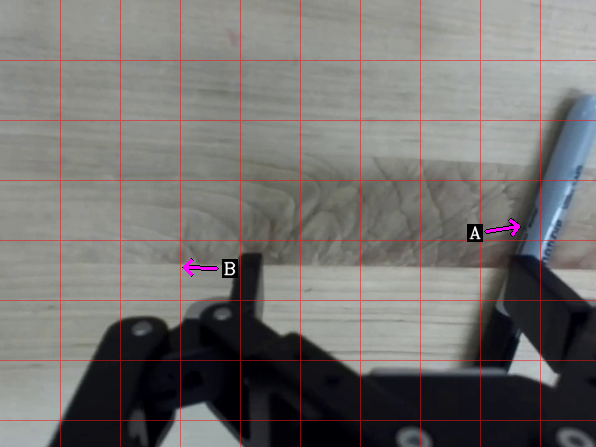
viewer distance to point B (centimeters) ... 16.4
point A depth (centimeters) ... 17.9
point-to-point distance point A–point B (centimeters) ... 13.0
